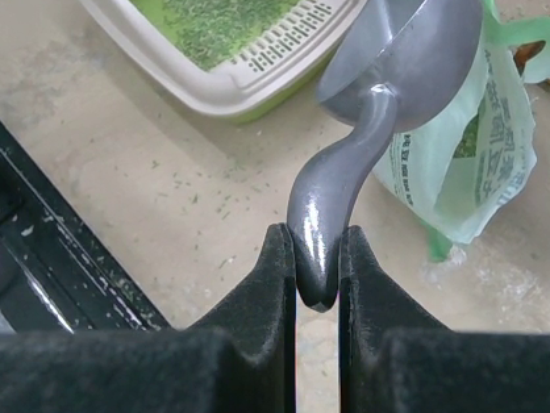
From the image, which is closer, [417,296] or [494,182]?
[494,182]

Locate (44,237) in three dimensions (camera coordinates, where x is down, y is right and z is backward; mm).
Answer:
(37, -281, -660)

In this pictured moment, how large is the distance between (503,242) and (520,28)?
29.4 cm

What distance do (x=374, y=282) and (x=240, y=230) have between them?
20.89 inches

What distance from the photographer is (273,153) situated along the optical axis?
65.0cm

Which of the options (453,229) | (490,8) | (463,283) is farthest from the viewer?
(463,283)

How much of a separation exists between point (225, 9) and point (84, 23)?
211mm

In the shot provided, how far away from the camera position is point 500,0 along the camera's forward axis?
666 mm

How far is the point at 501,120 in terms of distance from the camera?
0.435m

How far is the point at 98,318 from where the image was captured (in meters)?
0.617

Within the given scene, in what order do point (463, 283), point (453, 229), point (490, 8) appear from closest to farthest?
point (490, 8) < point (453, 229) < point (463, 283)

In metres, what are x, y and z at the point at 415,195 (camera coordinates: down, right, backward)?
(-0.009, 0.118, -0.427)

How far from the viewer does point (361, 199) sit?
0.614 m

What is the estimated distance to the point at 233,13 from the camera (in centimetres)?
71.8

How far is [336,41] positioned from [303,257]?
20.50 inches

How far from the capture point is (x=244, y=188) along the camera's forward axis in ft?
2.104

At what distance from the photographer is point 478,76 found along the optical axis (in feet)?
1.207

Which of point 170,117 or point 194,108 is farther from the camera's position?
point 170,117

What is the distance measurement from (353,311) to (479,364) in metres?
0.054

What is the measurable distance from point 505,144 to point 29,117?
0.612m

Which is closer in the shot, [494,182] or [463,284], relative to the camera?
[494,182]

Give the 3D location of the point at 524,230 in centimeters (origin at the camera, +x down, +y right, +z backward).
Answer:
(2.8, 28.6, -56.9)

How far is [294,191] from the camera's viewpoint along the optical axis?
147 mm
